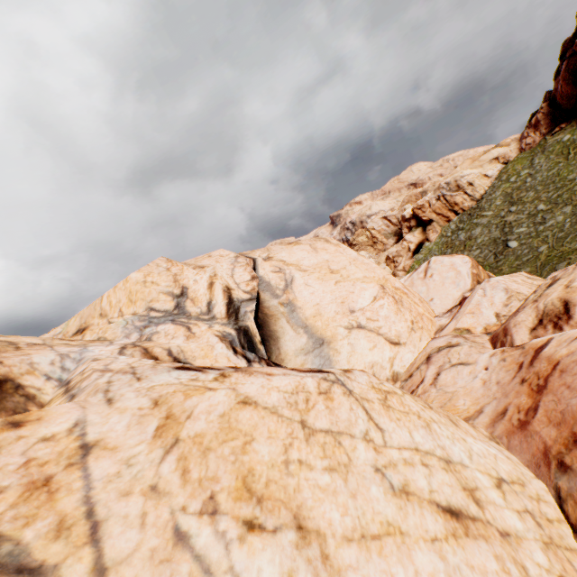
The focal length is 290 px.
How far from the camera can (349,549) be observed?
329cm

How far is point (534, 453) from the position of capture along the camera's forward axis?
5.43 meters

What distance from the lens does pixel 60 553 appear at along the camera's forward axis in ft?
7.79

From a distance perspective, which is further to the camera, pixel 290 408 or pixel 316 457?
pixel 290 408

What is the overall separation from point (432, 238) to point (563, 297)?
43431mm

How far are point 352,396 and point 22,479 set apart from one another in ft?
15.8

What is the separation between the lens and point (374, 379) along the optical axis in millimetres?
6609

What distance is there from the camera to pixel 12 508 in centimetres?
255

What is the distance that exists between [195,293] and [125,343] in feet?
8.79

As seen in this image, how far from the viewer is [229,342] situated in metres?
8.13

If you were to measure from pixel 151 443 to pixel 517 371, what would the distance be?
814 centimetres

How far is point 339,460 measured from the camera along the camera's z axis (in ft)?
14.1

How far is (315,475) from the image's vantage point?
3.96 m

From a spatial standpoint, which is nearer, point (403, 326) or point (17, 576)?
point (17, 576)

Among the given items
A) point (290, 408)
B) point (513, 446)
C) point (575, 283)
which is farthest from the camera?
point (575, 283)

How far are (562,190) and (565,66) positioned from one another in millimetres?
19824

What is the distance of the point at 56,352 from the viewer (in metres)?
5.71

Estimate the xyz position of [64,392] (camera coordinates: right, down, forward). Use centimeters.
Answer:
(-379, 176, 488)

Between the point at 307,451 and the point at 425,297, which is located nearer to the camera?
the point at 307,451

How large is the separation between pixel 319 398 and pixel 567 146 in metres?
47.8

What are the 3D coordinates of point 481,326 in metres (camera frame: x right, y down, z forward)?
(7.33, 1.45, 10.94)

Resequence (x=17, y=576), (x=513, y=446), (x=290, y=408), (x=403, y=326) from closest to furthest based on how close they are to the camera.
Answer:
1. (x=17, y=576)
2. (x=290, y=408)
3. (x=513, y=446)
4. (x=403, y=326)

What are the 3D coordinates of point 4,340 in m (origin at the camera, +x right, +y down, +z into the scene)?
(-5.90, 1.08, 5.98)
